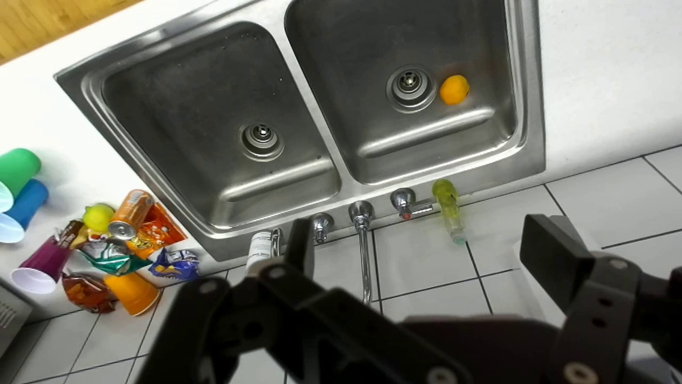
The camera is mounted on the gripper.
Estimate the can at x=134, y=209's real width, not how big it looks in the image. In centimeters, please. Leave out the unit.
5.8
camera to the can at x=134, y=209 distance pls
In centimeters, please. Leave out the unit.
85.3
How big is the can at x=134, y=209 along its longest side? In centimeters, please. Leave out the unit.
11.8
